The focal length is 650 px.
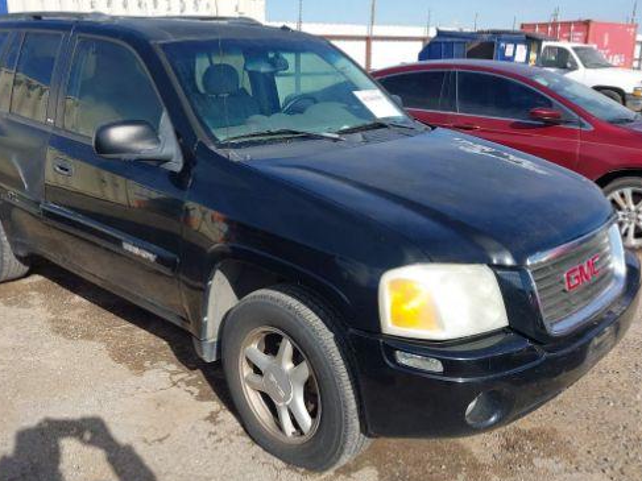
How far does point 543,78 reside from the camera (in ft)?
21.1

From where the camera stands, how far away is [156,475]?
282 centimetres

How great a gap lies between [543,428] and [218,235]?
5.99 feet

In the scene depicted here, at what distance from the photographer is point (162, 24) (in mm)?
3586

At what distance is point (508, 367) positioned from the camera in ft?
7.85

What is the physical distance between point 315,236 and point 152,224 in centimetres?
102

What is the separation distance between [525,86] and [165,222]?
14.5 ft

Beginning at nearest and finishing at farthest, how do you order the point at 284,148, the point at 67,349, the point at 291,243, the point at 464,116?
the point at 291,243
the point at 284,148
the point at 67,349
the point at 464,116

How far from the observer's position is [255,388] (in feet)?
9.58

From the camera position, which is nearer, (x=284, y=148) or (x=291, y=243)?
(x=291, y=243)

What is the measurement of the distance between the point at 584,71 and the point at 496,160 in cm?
1450

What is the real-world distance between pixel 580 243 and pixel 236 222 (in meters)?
1.43

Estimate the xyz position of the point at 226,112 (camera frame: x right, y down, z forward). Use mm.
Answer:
(-463, -622, 3165)

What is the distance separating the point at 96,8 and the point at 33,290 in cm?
743

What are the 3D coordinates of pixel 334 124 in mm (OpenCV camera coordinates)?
(69, -622, 3524)

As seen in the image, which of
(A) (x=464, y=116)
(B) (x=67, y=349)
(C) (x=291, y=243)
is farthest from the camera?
(A) (x=464, y=116)

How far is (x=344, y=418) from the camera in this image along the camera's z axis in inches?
99.6

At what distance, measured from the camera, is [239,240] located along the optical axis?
274cm

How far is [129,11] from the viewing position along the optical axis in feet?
36.4

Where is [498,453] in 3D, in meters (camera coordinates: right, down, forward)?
(0.81, 0.97, 3.03)

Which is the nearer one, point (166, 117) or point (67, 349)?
point (166, 117)

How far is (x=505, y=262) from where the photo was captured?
96.6 inches
